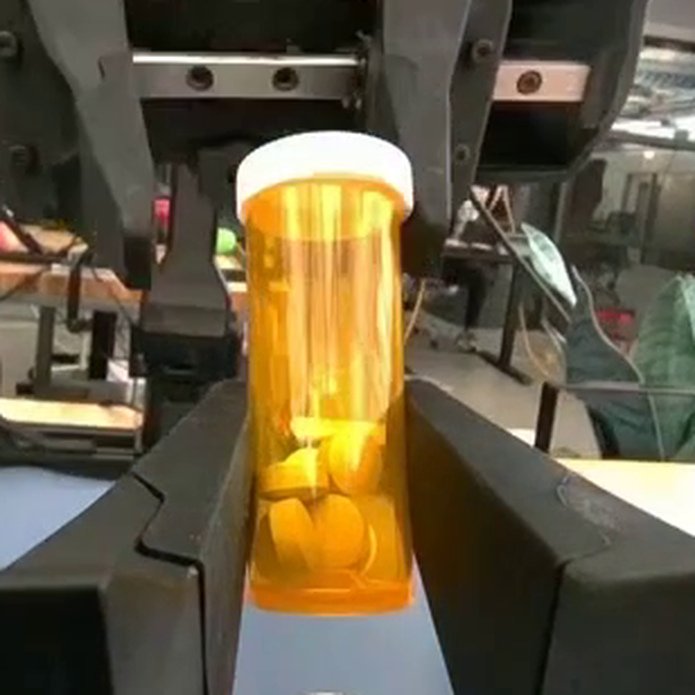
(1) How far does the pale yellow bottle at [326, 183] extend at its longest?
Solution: about 2.4 inches
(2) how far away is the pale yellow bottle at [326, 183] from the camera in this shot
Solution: about 3.9 inches
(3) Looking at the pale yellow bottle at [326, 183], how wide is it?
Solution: about 0.8 inches
